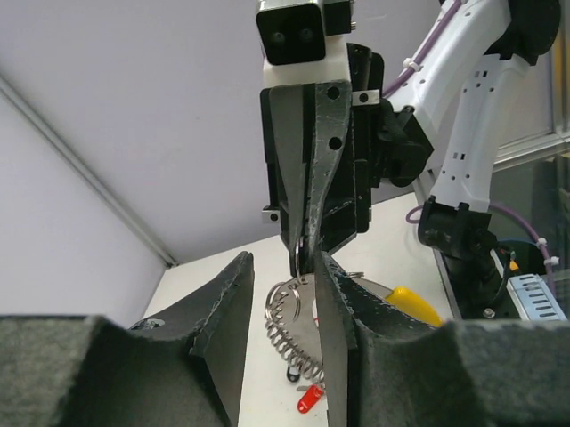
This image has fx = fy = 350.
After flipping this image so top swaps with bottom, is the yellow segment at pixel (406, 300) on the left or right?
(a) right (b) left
a
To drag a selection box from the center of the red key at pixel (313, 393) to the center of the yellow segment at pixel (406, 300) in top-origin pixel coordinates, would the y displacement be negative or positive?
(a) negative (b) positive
a
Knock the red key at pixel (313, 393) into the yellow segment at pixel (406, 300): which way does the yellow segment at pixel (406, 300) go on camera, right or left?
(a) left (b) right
b
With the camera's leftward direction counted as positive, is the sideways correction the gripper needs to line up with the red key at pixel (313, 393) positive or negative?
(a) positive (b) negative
b
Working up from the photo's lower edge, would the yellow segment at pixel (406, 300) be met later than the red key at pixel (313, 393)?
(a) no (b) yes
b
